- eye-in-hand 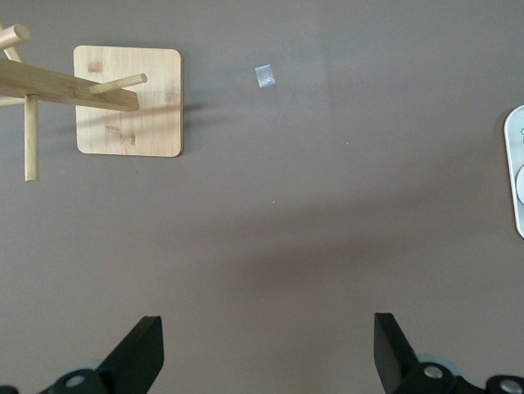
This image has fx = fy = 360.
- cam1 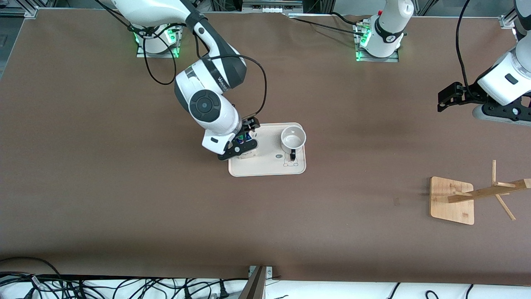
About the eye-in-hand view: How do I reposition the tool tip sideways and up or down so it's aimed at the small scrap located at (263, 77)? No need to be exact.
left 3 centimetres, up 19 centimetres

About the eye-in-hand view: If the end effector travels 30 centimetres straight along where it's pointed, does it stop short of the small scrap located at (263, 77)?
yes

